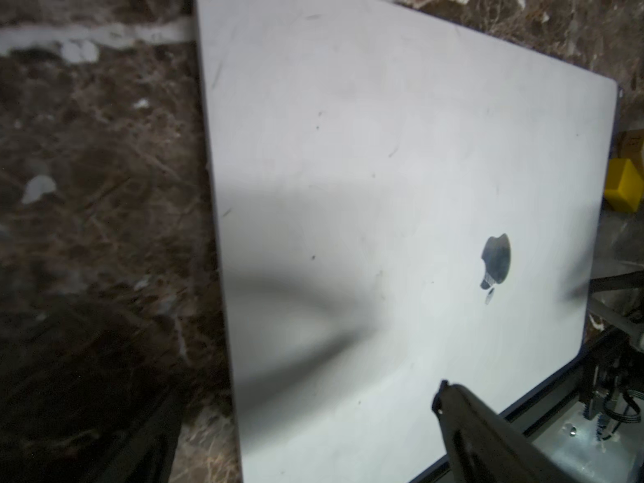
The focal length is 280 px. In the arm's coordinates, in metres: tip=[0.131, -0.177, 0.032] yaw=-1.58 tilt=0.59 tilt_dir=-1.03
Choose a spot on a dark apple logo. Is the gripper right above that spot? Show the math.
Dark apple logo: at (495, 256)
Going straight down, the gripper lands at: (290, 373)
Error right in the picture ≈ 0.129 m
Error up in the picture ≈ 0.030 m
Picture right, in the arm's axes = (cos(yaw), sin(yaw)) = (cos(-1.58), sin(-1.58)) = (-0.009, -1.000)
Picture up, in the arm's axes = (-sin(yaw), cos(yaw)) = (1.000, -0.009)
Move = error right · picture right + error up · picture up = 0.129 · (-0.009, -1.000) + 0.030 · (1.000, -0.009) = (0.029, -0.129) m
Goal = tip + move = (0.131, -0.177) + (0.029, -0.129) = (0.160, -0.306) m
Distance to move = √(0.029² + (-0.129)²) = 0.132 m
Lined up (within 0.02 m)? 0.132 ≥ 0.02, so no
